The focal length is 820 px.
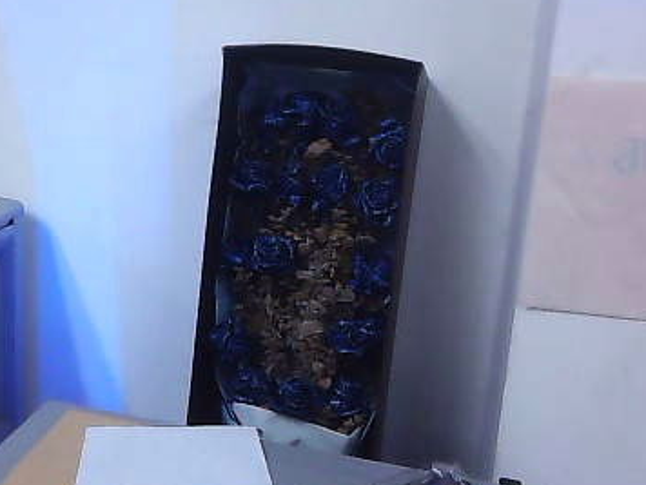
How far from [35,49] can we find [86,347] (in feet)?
1.332

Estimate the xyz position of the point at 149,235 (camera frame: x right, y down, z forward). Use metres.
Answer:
(-0.224, -0.009, 1.052)

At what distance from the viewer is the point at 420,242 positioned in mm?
986

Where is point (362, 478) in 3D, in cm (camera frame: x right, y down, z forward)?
(3.0, 19.0, 68.5)

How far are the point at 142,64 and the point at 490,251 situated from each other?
472 mm

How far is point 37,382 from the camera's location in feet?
3.742

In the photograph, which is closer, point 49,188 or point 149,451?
point 149,451

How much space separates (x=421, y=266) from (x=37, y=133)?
521 millimetres

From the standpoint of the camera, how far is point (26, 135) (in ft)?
3.443

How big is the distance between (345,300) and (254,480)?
283mm

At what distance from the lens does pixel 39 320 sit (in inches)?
44.03

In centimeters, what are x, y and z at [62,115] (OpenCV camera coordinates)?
(-33.5, -16.4, 103.1)

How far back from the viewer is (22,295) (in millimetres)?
1086

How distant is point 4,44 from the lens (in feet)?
3.350

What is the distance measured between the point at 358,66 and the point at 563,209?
0.269 metres

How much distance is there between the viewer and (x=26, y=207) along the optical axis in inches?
42.38

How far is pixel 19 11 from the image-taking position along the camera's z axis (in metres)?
1.005

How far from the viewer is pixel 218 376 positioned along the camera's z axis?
0.908 meters

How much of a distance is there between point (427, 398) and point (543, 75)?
0.430 metres

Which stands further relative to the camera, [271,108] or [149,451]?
[271,108]
